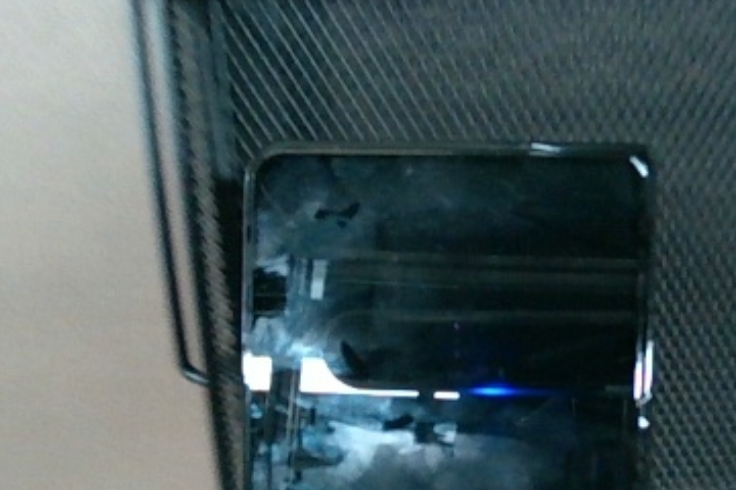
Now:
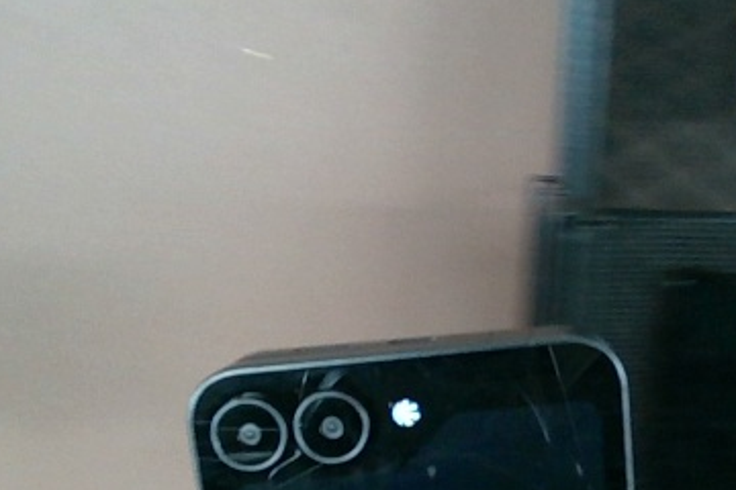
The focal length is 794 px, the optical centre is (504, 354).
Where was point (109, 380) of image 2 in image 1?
out of view
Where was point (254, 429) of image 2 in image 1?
moved
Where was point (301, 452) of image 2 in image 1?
moved
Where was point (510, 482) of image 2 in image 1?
moved
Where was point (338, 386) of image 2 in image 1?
moved
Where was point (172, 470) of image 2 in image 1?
out of view
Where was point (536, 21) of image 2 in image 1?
out of view
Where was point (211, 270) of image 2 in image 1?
out of view
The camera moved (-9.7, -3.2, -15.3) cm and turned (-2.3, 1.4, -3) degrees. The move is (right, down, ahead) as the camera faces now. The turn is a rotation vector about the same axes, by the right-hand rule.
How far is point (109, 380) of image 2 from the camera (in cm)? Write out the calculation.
Match in image 1: out of view, so can't triangulate
Depth by eye ≈ 46.6 cm
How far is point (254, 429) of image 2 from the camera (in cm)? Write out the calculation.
Match in image 1: it moved, so can't triangulate
Depth by eye ≈ 13.1 cm
